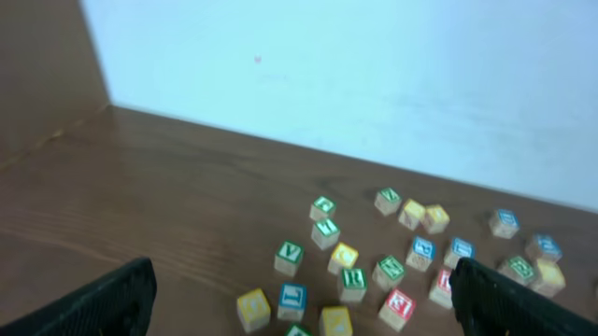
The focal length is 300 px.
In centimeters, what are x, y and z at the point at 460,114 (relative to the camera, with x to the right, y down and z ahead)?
(28.5, -9.7, 54.1)

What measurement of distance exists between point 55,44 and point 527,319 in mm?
724

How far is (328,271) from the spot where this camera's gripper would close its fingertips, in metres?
0.348

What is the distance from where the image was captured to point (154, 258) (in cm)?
40.7

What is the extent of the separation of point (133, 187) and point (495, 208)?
652 mm

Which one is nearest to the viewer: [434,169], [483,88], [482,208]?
[483,88]

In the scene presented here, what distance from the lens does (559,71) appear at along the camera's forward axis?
46.8 cm

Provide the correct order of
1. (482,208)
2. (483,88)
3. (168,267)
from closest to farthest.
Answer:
1. (168,267)
2. (483,88)
3. (482,208)

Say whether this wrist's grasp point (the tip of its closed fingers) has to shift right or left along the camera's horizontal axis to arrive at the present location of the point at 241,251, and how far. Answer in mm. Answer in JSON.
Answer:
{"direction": "left", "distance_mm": 84}

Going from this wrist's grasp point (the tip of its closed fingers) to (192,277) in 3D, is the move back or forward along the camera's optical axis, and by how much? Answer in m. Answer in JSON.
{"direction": "forward", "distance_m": 0.297}

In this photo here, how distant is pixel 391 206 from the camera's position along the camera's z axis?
51.3cm

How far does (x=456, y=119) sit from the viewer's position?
0.550 metres

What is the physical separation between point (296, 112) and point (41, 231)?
0.448m

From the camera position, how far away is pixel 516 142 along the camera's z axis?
0.550 m

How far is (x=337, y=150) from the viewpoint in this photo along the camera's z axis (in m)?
0.644

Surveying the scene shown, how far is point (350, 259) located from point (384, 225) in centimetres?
12.3

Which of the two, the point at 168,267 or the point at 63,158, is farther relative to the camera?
the point at 63,158

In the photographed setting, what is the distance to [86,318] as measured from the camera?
0.069 m

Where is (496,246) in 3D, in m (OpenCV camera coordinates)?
(0.321, 0.130, 0.495)

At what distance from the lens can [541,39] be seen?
44.8 cm

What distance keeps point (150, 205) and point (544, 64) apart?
653 millimetres

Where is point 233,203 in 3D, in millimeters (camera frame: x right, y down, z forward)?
(-113, 59, 501)

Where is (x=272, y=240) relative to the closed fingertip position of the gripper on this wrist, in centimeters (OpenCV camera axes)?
(-4.2, 7.4, 35.8)

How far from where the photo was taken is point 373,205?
0.537 metres

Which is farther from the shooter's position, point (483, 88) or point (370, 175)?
point (370, 175)

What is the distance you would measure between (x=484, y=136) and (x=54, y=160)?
0.774 metres

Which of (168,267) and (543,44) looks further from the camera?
(543,44)
